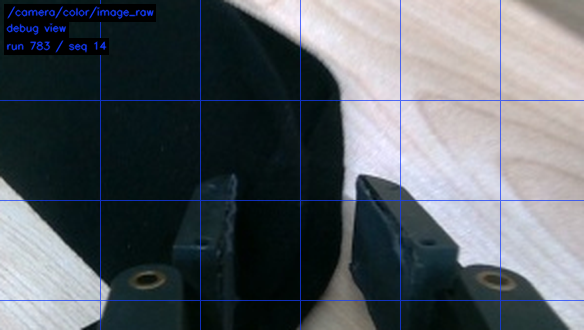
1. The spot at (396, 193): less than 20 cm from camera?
Yes.
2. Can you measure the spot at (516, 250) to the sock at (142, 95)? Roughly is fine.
11 cm.
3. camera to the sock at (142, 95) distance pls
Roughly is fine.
11 cm.
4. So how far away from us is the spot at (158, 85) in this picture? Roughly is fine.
11 cm.
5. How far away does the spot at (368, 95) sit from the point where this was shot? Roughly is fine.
13 cm.
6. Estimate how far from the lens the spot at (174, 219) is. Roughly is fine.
10 cm.
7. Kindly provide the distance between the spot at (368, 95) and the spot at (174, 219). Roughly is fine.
7 cm.
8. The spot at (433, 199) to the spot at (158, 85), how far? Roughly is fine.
8 cm.
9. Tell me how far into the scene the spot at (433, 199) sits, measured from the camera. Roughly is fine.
12 cm.
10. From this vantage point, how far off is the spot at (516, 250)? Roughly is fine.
12 cm.
